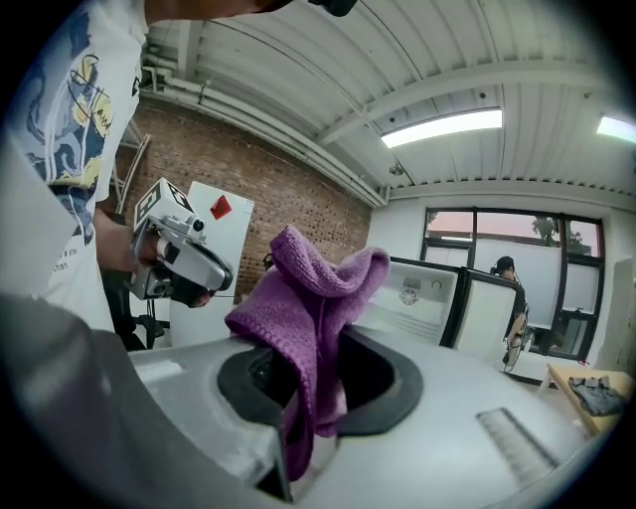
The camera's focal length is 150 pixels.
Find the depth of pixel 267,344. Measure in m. 0.073 meters
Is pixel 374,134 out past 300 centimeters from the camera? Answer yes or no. no
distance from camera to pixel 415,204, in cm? 234.0 centimeters
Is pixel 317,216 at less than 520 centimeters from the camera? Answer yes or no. yes
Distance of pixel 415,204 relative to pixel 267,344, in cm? 295.2 centimeters
